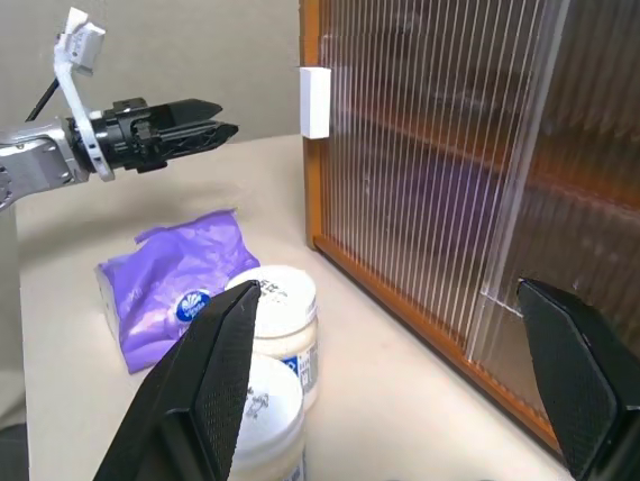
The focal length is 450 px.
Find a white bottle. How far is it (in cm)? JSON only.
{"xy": [285, 326], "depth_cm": 24.7}
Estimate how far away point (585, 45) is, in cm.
19.0
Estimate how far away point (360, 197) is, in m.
0.369
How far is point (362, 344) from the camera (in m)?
0.354
